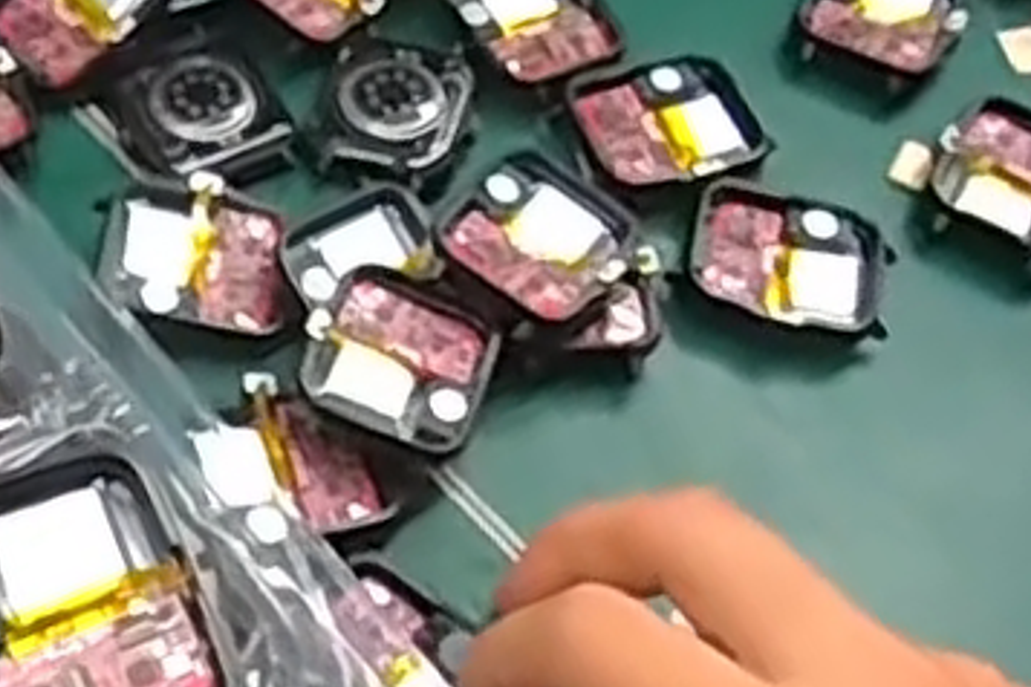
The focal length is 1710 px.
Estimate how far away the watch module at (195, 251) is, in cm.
37.2
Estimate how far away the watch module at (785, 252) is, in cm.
38.4
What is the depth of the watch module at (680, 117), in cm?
41.2
